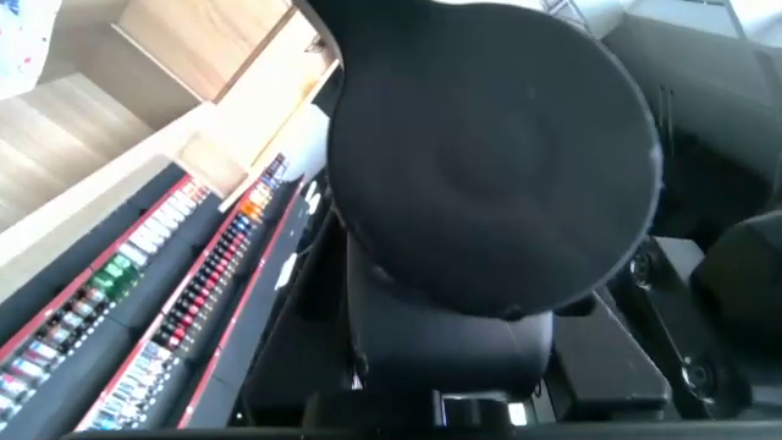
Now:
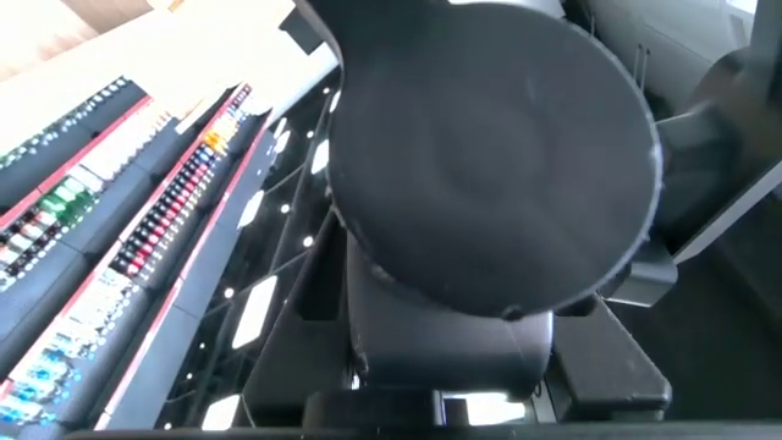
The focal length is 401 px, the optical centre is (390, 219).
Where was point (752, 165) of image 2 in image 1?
out of view
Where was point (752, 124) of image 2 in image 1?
out of view
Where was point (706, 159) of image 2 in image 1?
out of view
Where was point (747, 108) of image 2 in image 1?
out of view
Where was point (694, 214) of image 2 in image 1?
out of view
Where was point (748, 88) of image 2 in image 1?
out of view
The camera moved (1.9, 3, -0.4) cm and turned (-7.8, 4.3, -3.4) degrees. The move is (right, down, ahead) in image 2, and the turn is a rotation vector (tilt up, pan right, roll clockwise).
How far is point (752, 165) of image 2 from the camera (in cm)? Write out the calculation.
In image 1: out of view, so can't triangulate
Depth ≈ 16.8 cm
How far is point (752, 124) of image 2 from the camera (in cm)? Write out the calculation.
In image 1: out of view, so can't triangulate
Depth ≈ 16.9 cm
